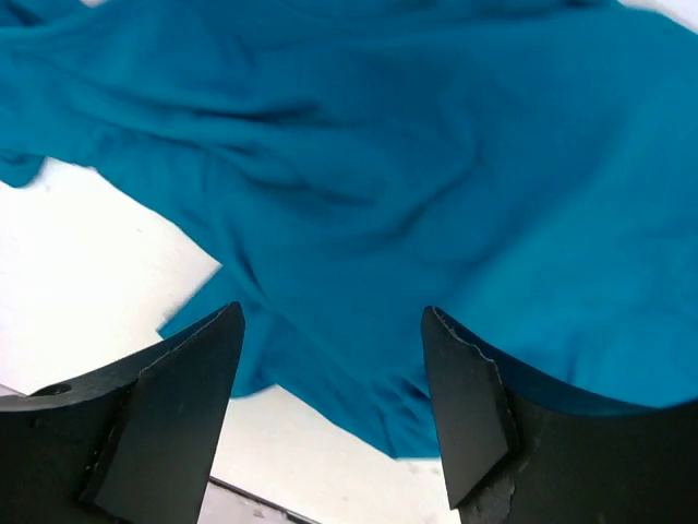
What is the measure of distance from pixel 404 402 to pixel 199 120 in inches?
7.77

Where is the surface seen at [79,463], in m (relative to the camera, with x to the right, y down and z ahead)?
(-0.039, 0.028, 0.061)

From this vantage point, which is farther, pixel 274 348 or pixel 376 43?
pixel 274 348

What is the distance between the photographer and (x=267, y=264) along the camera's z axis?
8.86 inches

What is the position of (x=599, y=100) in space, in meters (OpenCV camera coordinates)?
(0.100, -0.067, 0.169)

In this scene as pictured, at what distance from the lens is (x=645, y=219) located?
199 millimetres

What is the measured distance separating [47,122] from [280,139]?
136mm

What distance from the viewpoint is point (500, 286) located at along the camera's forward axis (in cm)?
20.8

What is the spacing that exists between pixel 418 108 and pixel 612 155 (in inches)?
3.31

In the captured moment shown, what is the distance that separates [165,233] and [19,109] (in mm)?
100

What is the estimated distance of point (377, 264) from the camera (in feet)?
0.689

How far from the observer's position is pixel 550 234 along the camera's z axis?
7.75 inches

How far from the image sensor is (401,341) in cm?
22.8

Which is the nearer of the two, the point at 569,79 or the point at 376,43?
the point at 569,79

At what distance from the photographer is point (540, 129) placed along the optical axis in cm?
17.6

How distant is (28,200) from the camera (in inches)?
11.23

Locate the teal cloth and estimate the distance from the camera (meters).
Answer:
[360, 164], 0.199 meters

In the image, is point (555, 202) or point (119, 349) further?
point (119, 349)
